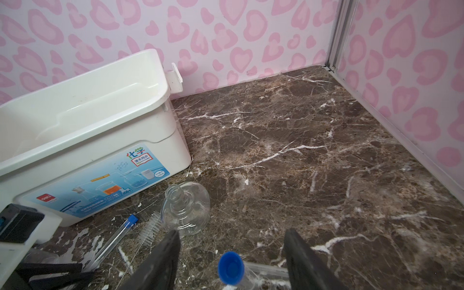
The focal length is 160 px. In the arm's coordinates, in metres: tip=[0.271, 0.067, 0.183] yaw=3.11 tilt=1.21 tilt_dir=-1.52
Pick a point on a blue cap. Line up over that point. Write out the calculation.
Blue cap: at (231, 267)
Where the gripper would land: (255, 274)
Gap right in the picture ≈ -0.002 m
Gap up in the picture ≈ -0.011 m, ignoring height (the point only appears above the landing spot because of the viewpoint)
Picture right, in the arm's axes = (cos(yaw), sin(yaw)) = (cos(3.11), sin(3.11)) = (-1.000, 0.032)
Picture up, in the arm's axes = (-sin(yaw), cos(yaw)) = (-0.032, -1.000)
Move = gap right × picture right + gap up × picture up = -0.002 × (-1.000, 0.032) + (-0.011) × (-0.032, -1.000) = (0.002, 0.011) m
New position = tip + move = (0.271, 0.067) + (0.002, 0.011) = (0.273, 0.078) m
Length of the move = √(0.002² + 0.011²) = 0.011 m
Lined up before moving (within 0.02 m)? 0.011 < 0.02, so yes
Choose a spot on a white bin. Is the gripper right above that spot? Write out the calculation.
White bin: at (95, 128)
Where the gripper would land: (255, 274)
Gap right in the picture ≈ -0.170 m
Gap up in the picture ≈ 0.126 m
Picture right, in the arm's axes = (cos(yaw), sin(yaw)) = (cos(3.11), sin(3.11)) = (-1.000, 0.032)
Picture up, in the arm's axes = (-sin(yaw), cos(yaw)) = (-0.032, -1.000)
Move = gap right × picture right + gap up × picture up = -0.170 × (-1.000, 0.032) + 0.126 × (-0.032, -1.000) = (0.166, -0.131) m
New position = tip + move = (0.271, 0.067) + (0.166, -0.131) = (0.437, -0.064) m
Length of the move = √(0.166² + (-0.131)²) = 0.211 m
Lined up (within 0.02 m)? 0.211 ≥ 0.02, so no
